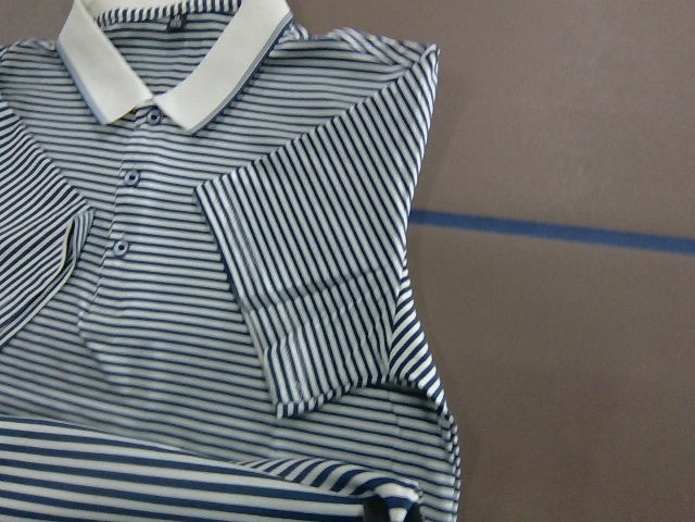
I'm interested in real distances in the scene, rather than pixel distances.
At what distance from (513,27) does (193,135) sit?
235 mm

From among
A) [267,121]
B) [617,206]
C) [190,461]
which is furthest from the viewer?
[267,121]

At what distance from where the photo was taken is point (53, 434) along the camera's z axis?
0.714 feet

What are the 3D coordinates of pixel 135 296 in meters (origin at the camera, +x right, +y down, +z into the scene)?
(-0.140, 0.024, 0.330)

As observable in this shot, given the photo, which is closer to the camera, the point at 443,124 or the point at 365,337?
the point at 365,337

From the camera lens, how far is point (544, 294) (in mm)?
301

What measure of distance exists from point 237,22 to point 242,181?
12.7cm

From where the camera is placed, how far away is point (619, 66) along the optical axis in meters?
0.328

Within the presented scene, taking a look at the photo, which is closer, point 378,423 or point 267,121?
point 378,423

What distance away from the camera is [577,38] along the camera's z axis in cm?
33.6

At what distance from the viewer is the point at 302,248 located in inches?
12.56

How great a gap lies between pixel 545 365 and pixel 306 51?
10.42 inches

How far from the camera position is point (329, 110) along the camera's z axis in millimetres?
345

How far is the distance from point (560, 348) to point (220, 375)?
0.204 metres

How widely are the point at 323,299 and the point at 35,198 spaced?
0.230 m

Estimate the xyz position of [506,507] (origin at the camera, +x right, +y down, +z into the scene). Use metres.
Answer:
(0.087, 0.137, 0.277)

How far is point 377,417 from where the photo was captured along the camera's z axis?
0.290m

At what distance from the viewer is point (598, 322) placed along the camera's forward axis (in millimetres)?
293

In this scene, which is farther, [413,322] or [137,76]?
[137,76]

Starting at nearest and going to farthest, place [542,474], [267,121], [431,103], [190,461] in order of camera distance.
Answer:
[190,461], [542,474], [431,103], [267,121]

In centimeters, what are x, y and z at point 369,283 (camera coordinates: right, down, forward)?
(1.3, 1.5, 30.6)

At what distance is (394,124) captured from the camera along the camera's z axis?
328 mm

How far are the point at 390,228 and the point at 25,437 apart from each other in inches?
8.43
